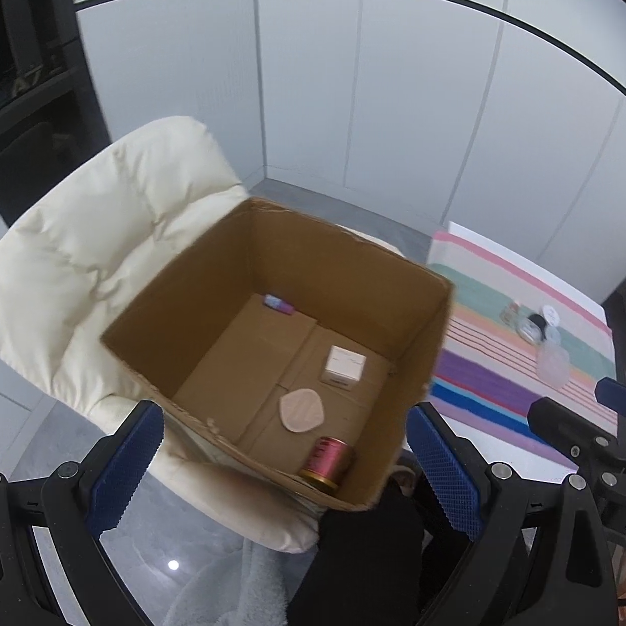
Query: Can I get the width of the pale pink square box at (x=344, y=364)?
Result: 5.5 centimeters
Query: Which sits closer to the camera, the small purple tube or the cream padded chair, in this frame?
Result: the cream padded chair
Query: Would the beige oval puff go between two walls 3 centimeters apart?
Result: no
Query: Next: the red-and-gold cylinder or the beige oval puff, which is closer to the camera?
Result: the red-and-gold cylinder
Query: Say the depth of the open cardboard box at (x=195, y=281).
Result: 38.8 centimeters
